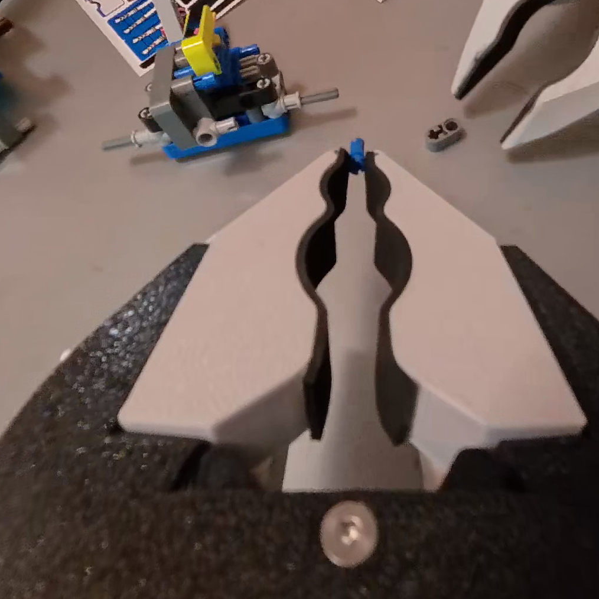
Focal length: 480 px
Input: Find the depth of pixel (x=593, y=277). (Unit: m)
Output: approx. 0.156 m
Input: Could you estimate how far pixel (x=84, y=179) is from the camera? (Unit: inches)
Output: approx. 8.6 in
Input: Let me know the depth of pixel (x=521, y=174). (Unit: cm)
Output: approx. 16.9 cm
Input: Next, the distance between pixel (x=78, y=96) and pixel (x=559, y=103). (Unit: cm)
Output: approx. 21.8 cm
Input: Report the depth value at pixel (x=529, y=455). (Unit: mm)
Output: approx. 64 mm
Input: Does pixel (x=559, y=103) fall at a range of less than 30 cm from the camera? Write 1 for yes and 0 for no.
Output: 1
